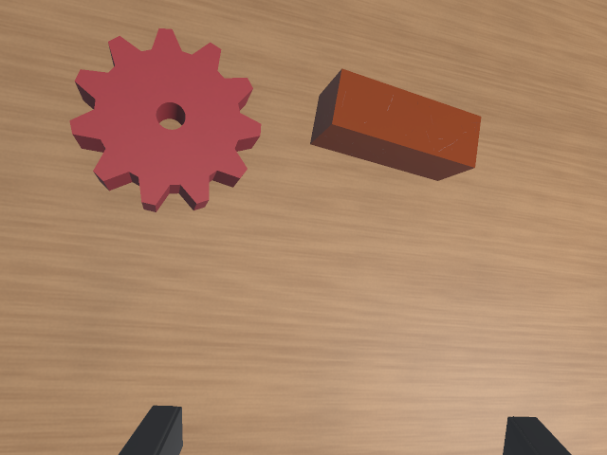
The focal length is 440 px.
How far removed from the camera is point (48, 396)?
122 mm

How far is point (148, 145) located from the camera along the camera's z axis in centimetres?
12.4

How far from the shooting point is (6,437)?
0.388ft

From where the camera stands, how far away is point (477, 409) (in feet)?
0.53

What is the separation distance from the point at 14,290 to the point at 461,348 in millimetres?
146

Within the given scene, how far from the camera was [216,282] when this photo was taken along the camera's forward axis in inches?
5.48

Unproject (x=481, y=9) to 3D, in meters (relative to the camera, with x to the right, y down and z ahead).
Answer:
(0.073, -0.090, 0.183)

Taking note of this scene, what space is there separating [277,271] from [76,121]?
72 mm

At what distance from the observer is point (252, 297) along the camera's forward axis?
14.2 cm

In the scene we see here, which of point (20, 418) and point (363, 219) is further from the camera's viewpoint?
point (363, 219)

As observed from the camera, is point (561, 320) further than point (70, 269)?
Yes

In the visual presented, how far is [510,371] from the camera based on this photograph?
16.8cm

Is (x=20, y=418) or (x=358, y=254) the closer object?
(x=20, y=418)

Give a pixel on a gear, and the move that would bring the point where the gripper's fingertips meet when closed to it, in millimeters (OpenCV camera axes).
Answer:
[165, 97], offset (-48, -82, 30)

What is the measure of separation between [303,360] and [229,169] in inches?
2.59

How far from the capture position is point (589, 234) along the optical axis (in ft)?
0.61

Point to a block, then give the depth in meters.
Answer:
[395,127], 0.140 meters

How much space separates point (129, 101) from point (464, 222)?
0.12 metres

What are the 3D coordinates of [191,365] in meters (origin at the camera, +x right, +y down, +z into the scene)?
(-0.034, 0.042, 0.134)
